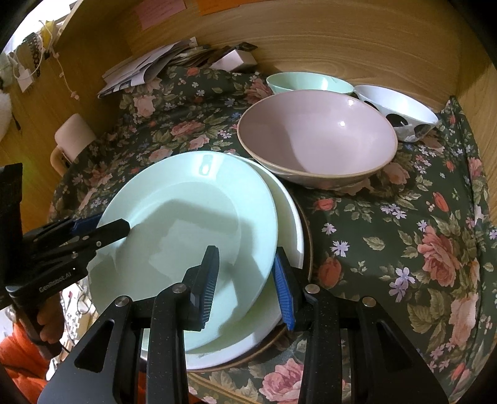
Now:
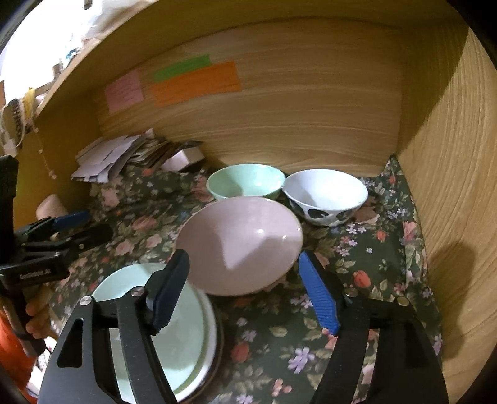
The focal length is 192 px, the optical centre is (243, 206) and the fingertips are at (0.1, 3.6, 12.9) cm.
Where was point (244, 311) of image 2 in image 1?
[331, 216]
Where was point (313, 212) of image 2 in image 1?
[393, 117]
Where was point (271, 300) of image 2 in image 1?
[359, 204]
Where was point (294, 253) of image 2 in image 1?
[388, 151]
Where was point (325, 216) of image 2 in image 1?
[404, 125]
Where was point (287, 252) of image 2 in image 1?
[377, 150]
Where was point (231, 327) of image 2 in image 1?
[316, 236]
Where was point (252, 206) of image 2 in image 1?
[329, 100]
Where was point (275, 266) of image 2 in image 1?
[364, 162]
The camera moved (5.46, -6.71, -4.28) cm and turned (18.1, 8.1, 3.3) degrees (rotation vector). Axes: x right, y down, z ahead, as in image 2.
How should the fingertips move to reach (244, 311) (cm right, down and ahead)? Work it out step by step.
Same point in image 1: (331, 216)
Lens distortion: too large to triangulate
Depth ≈ 19.7 cm
Right of the camera ≈ 0.2 cm
Down from the camera ≈ 12.2 cm
From the fingertips = (right, down, depth) - fingertips = (0.2, 12.2, 19.7) - (0.1, 3.6, 12.9) = (0.1, 8.6, 6.8) cm
Is that point where the fingertips would close? no
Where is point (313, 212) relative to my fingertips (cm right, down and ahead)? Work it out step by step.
Same point in image 1: (393, 117)
Lens distortion: too large to triangulate
Depth ≈ 25.9 cm
Right of the camera ≈ 10.0 cm
Down from the camera ≈ 0.8 cm
From the fingertips = (right, down, depth) - fingertips = (10.0, 0.8, 25.9) - (0.1, 3.6, 12.9) = (9.9, -2.8, 13.0) cm
Is that point where the fingertips would close? no
